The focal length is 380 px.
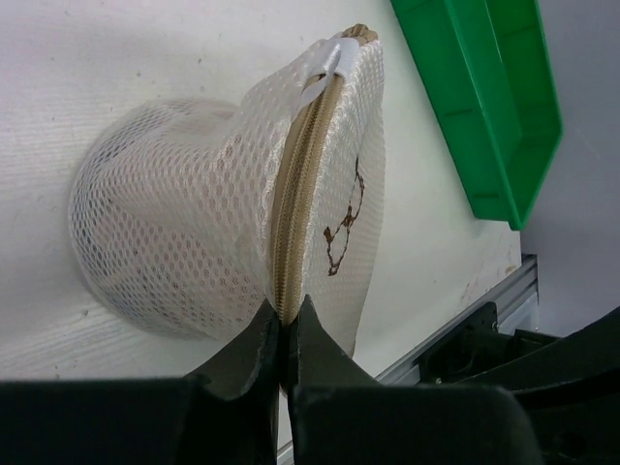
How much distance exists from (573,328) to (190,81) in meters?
0.757

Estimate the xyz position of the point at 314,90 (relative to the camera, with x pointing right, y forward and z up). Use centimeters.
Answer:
(-0.1, 11.9, 4.6)

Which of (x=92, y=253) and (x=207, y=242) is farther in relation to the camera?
(x=92, y=253)

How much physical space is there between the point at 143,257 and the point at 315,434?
0.169 m

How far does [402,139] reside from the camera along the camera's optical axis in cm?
41.6

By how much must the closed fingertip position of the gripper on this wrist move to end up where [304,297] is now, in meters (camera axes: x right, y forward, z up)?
(0.004, -0.020, 0.003)

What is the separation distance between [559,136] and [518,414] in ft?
2.314

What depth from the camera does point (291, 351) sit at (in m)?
0.090

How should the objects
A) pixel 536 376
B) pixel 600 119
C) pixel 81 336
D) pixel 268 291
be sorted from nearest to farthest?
1. pixel 268 291
2. pixel 536 376
3. pixel 81 336
4. pixel 600 119

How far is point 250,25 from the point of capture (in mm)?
283

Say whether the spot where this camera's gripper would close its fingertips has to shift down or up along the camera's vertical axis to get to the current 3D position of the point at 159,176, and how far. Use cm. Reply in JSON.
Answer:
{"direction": "up", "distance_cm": 4.8}

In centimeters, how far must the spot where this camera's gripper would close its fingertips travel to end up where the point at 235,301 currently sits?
2.6

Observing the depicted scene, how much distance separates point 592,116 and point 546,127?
0.064 metres

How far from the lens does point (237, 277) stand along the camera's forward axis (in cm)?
14.6

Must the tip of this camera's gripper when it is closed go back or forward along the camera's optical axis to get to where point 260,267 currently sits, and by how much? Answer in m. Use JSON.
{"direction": "back", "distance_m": 0.027}

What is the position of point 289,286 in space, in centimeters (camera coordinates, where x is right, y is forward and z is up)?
(-0.8, 11.6, -1.6)

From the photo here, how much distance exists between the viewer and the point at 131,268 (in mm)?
188

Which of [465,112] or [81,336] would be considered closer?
[81,336]

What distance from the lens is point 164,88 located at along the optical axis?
24.1 centimetres

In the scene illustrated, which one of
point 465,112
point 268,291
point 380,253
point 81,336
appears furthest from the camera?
point 465,112

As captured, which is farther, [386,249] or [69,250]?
[386,249]

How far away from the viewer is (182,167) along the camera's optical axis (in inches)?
5.70

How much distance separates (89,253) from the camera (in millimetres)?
201

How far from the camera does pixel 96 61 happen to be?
21.6 cm

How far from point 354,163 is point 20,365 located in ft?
0.660

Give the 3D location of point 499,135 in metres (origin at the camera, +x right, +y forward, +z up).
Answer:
(0.285, 0.584, 0.156)

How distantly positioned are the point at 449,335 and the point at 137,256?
0.419m
